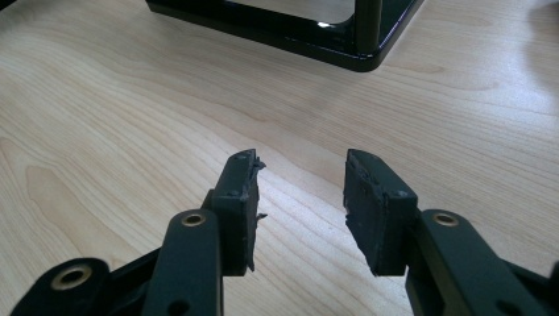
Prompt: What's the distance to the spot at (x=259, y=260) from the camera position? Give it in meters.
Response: 0.155 metres

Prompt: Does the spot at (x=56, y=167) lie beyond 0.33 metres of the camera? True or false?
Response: False

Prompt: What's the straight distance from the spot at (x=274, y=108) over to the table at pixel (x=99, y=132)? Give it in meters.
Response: 0.146 metres

